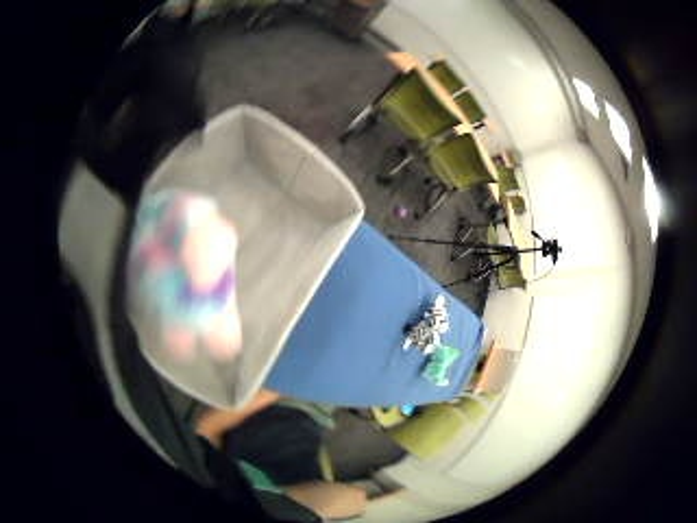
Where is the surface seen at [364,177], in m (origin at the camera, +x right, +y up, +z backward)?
(0.092, 0.620, -1.299)

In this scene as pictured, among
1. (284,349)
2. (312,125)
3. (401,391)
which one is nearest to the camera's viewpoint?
(284,349)

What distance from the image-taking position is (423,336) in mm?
379

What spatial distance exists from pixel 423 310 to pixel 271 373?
399 millimetres

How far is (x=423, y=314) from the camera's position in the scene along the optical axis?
416mm

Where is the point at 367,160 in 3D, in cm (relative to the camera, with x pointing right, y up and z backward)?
(11.7, 81.2, -133.5)

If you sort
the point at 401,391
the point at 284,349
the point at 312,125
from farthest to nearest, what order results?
the point at 312,125 → the point at 401,391 → the point at 284,349

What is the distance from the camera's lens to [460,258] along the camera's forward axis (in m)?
1.736

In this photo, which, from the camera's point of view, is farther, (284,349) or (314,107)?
(314,107)

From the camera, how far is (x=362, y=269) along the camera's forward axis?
14.30 inches

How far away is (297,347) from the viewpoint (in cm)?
28.1

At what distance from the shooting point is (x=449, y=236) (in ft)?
5.412

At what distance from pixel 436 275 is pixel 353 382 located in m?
1.472

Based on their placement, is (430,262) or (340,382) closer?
(340,382)

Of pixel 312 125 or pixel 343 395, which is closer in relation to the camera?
pixel 343 395

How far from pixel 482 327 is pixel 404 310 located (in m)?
0.490

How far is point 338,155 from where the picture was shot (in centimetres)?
122.2

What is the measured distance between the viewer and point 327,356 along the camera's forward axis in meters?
0.303

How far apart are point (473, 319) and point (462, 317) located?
3.93 inches

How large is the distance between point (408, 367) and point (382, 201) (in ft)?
3.981

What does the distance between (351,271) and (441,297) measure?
293mm

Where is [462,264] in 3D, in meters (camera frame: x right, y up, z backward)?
(1.311, -0.156, -1.747)

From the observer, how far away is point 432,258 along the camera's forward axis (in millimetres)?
1532
